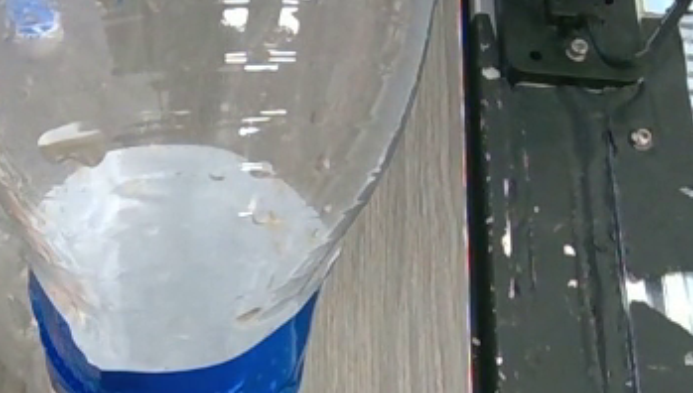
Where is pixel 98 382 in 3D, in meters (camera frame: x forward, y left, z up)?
(0.082, 0.025, -0.018)

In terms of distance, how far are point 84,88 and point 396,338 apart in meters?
0.313

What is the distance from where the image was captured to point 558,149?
44.7cm

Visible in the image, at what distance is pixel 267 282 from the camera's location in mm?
85

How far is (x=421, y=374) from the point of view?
37.7cm

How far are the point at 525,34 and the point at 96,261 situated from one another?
415mm

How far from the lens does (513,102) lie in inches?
18.02

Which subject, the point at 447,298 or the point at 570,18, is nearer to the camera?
the point at 447,298

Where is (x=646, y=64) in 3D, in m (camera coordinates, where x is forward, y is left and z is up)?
(0.476, -0.146, 0.064)

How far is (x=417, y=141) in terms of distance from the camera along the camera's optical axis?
0.437m

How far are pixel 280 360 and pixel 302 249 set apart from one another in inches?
0.49

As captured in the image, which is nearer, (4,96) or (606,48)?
(4,96)

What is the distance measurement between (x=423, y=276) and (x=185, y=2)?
326 millimetres

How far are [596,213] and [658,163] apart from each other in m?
0.045

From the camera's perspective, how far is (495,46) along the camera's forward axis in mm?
473

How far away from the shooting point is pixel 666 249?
0.428m

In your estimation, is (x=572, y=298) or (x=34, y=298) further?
(x=572, y=298)

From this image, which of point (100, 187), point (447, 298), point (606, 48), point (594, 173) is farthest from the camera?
point (606, 48)

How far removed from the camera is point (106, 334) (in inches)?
3.16

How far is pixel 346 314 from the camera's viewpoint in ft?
1.260

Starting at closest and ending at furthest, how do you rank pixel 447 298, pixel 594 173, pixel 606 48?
pixel 447 298, pixel 594 173, pixel 606 48

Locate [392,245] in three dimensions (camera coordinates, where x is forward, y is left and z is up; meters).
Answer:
(0.406, -0.019, -0.023)
